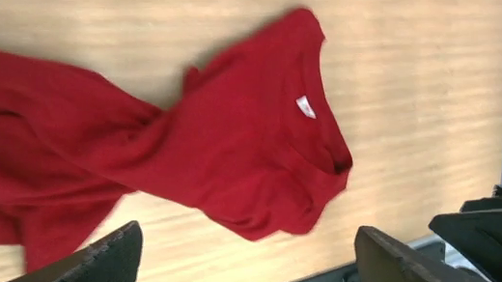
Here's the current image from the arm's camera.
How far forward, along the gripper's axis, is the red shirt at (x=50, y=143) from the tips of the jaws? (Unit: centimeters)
approximately 15.0 cm
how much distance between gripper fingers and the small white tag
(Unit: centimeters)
approximately 31.7 cm
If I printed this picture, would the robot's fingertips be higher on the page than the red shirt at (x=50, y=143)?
no
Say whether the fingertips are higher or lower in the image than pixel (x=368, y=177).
lower
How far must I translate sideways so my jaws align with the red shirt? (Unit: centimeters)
left by 17.2 cm
